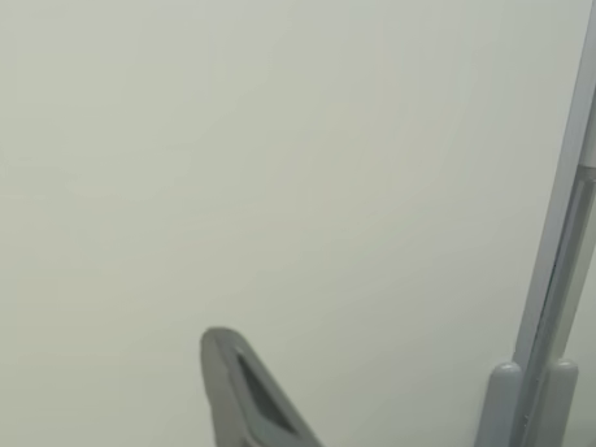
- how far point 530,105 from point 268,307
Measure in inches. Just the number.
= 14.2
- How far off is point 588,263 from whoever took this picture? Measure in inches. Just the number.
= 35.9
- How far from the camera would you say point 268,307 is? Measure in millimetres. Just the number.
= 771
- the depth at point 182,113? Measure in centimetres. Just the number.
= 67.9
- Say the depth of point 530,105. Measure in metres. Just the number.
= 0.823
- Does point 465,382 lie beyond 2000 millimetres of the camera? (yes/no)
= no
